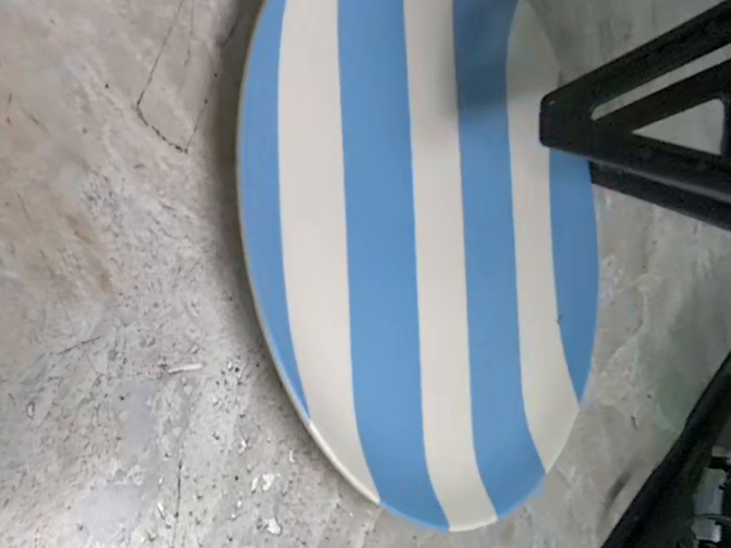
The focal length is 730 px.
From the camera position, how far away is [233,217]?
0.697 feet

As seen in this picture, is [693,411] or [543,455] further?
[693,411]

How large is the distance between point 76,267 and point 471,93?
0.183 meters

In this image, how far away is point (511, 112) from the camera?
327 millimetres

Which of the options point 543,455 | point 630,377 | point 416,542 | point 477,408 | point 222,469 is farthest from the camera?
point 630,377

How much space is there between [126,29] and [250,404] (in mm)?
101

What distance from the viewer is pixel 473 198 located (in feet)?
0.989

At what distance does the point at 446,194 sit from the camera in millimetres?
288

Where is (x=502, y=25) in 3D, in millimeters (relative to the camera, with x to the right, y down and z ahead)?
(48, -89, 327)

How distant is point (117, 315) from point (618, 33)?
1.064 feet

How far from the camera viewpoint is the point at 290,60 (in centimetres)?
23.1

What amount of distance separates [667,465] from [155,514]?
315 mm

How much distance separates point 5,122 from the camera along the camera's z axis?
0.528 feet

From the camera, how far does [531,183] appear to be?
1.086 feet

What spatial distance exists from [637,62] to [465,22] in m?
0.074

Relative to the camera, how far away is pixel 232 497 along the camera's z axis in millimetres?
199

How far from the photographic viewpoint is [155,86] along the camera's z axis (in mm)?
197

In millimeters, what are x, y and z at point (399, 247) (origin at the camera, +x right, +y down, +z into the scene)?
(9, -7, 264)

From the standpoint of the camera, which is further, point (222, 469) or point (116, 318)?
point (222, 469)

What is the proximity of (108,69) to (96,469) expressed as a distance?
96 mm

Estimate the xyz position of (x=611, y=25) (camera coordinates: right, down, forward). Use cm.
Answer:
(11.1, -10.9, 41.8)

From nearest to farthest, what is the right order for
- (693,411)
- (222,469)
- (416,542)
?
(222,469), (416,542), (693,411)

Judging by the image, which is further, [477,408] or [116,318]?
[477,408]
